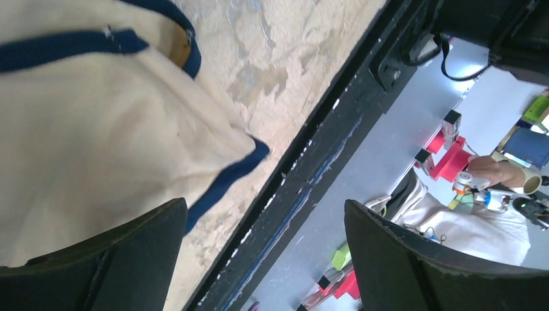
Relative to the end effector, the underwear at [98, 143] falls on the left.
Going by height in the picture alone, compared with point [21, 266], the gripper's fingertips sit higher.
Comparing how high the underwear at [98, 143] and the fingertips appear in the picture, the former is higher.
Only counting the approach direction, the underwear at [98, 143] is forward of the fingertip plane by 0.006 m.
